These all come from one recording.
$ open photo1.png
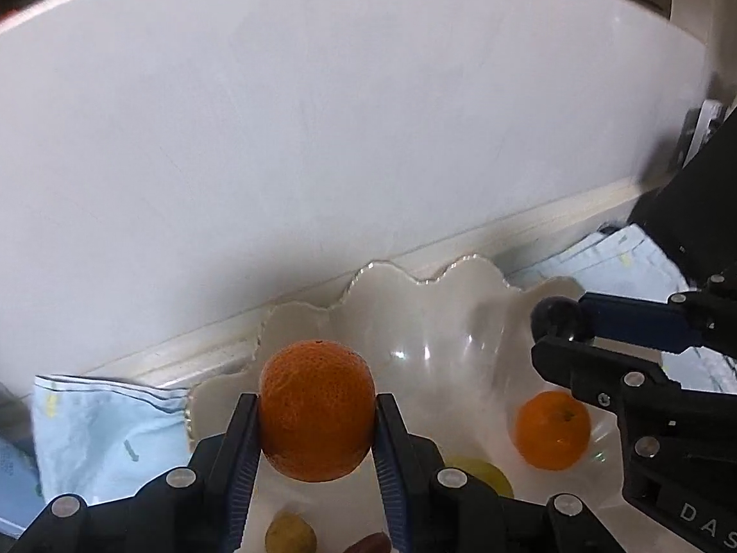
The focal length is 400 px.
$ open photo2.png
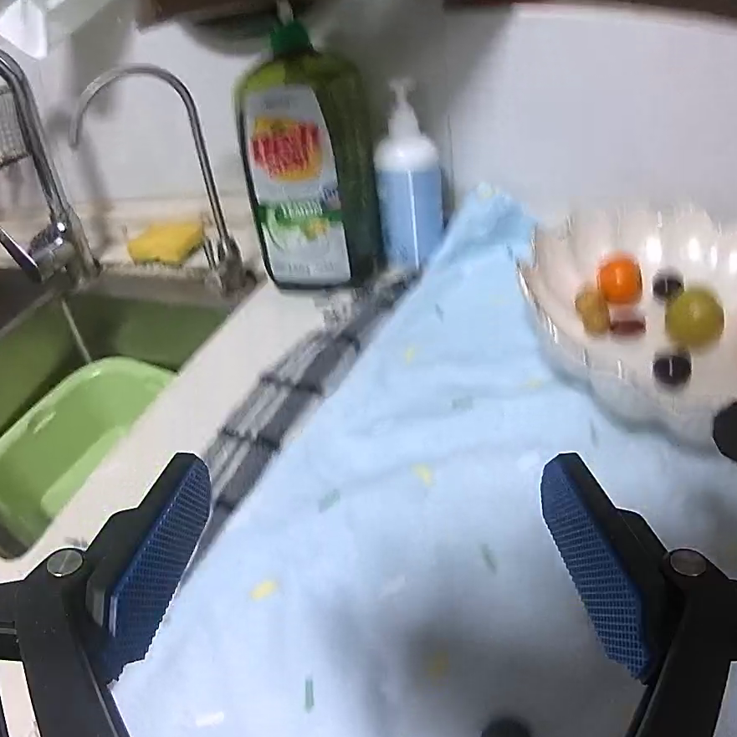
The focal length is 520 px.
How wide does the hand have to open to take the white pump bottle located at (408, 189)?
roughly 5.7 cm
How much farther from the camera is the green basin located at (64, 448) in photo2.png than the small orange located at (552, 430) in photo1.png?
41.1 cm
